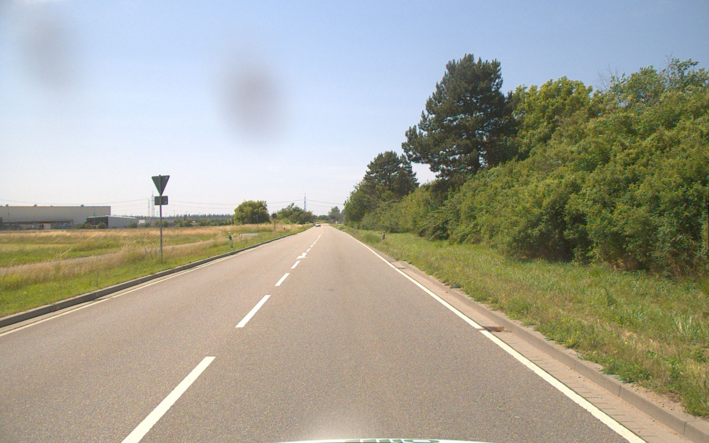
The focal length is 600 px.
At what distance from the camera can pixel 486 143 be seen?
152ft

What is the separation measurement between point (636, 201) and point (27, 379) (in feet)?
45.0

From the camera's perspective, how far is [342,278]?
16783 millimetres

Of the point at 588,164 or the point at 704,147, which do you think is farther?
the point at 588,164

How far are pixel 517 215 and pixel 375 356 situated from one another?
15.9 meters

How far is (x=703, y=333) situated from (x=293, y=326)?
5646 millimetres

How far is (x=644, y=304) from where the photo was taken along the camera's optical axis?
34.0 ft

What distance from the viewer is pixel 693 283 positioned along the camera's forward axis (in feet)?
39.0

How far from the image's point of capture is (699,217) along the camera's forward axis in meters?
12.5

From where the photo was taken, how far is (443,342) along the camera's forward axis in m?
7.83

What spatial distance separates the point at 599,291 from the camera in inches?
464

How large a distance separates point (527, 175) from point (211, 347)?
25919 mm

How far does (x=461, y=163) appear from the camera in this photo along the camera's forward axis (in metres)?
40.9

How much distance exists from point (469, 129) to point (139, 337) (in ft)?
116

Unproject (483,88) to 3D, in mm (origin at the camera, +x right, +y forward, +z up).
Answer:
(8694, 41949, 8656)

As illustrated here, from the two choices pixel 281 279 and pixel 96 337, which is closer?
pixel 96 337

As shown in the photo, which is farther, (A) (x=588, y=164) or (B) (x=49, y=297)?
(A) (x=588, y=164)

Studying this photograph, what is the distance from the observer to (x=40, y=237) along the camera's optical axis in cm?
6942

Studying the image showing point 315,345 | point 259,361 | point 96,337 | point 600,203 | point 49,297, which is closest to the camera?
point 259,361

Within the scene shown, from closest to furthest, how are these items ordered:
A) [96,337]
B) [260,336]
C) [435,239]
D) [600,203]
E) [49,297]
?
[260,336], [96,337], [49,297], [600,203], [435,239]

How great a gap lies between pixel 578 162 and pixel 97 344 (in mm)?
16599

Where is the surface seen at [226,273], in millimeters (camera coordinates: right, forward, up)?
(-4431, 19697, -1763)

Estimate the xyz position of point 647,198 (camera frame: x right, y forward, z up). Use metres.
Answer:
(6.96, 14.45, 0.45)
